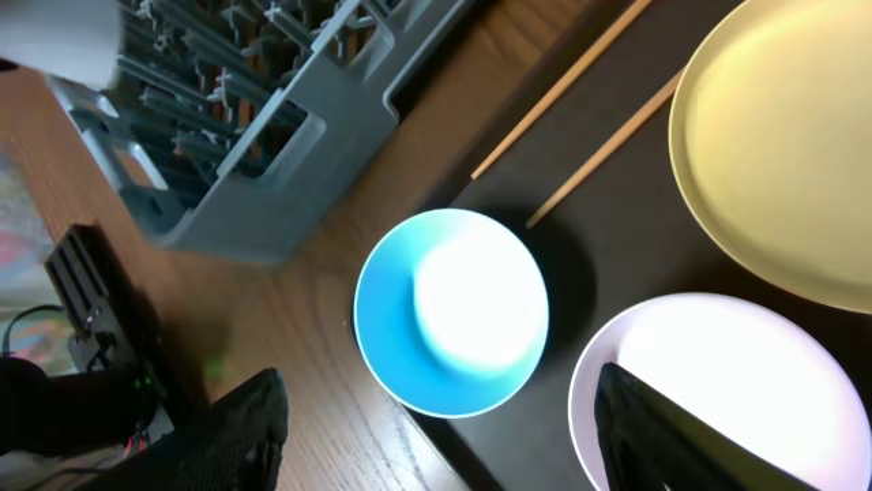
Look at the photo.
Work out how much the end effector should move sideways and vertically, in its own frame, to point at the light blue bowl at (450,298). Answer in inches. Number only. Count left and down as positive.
-0.4, 3.4

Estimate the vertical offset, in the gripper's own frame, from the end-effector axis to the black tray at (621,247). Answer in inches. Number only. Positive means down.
1.6

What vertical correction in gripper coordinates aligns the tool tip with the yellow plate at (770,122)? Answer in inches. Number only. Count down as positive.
-1.2

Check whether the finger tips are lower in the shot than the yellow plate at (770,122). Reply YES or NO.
YES.

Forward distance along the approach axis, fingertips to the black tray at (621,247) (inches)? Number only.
6.7

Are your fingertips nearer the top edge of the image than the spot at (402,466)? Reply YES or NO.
YES.

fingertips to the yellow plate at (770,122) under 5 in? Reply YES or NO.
NO.

